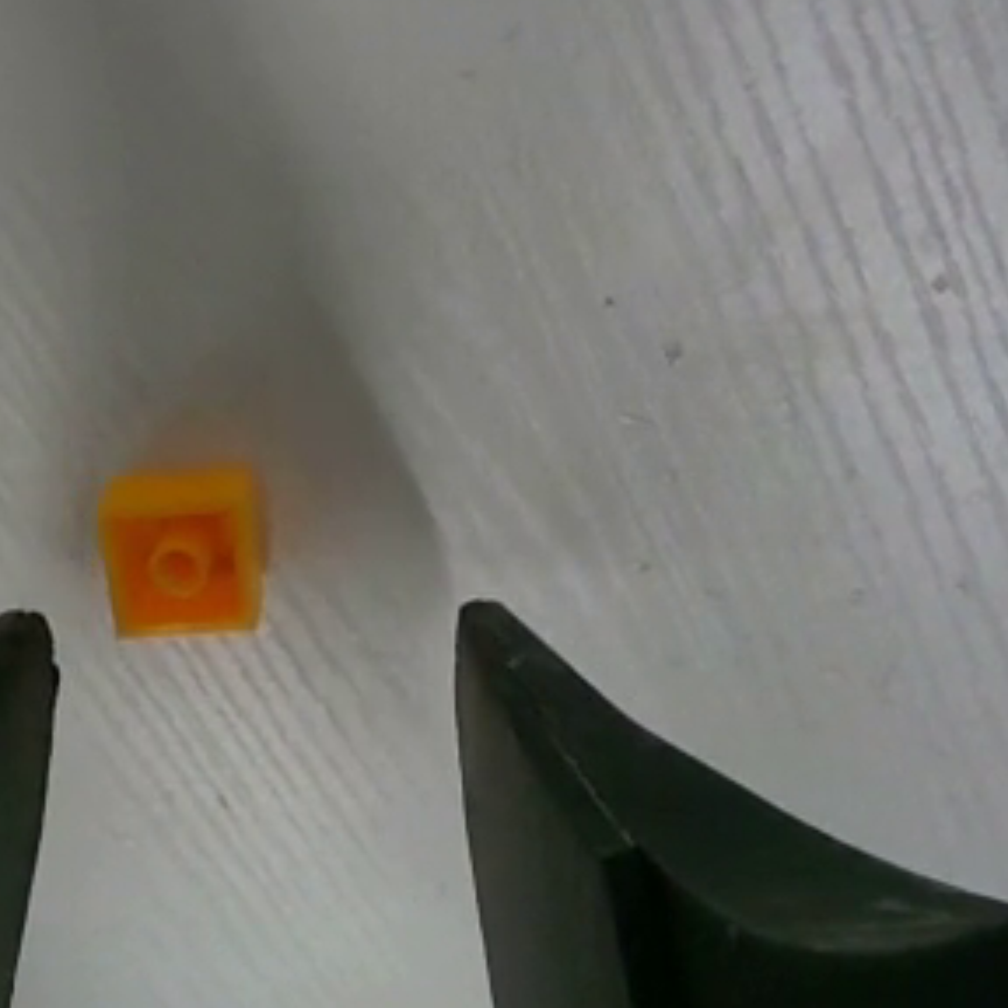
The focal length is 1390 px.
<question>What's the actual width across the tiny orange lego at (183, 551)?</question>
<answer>Around 0.7 inches, I'd say.</answer>
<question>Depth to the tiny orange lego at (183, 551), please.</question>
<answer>Its depth is about 5.8 inches.</answer>
